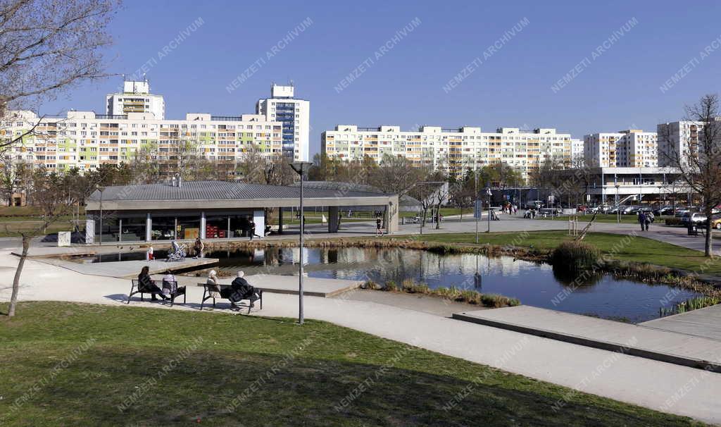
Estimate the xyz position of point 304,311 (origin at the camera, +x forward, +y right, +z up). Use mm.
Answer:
(14531, -1558, -2734)

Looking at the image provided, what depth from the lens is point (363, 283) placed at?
63.9ft

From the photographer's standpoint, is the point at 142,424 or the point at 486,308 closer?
the point at 142,424

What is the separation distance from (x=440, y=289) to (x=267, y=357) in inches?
384

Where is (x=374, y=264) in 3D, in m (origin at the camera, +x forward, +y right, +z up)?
(27.59, 0.76, -2.70)

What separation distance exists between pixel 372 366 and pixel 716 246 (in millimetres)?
31851

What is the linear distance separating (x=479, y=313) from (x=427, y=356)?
4.40m

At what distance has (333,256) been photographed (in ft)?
103

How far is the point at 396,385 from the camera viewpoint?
25.3 ft

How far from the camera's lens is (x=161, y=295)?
1562 cm

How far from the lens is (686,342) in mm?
10883

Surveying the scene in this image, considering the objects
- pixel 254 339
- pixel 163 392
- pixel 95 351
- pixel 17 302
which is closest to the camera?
pixel 163 392

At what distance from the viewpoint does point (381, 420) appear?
6.21 meters

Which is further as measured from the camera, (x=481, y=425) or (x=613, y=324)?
(x=613, y=324)

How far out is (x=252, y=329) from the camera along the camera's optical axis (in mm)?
12000

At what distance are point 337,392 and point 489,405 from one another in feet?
6.73

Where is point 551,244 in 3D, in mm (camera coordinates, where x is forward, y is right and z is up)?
(32531, 11913, -1953)

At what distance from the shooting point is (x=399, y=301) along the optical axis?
653 inches

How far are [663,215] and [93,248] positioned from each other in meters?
66.8

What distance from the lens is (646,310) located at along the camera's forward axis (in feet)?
52.4

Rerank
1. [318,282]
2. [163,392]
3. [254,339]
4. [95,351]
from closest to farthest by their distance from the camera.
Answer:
1. [163,392]
2. [95,351]
3. [254,339]
4. [318,282]

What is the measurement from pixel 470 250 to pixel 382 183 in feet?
136

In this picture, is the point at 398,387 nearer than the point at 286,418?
No
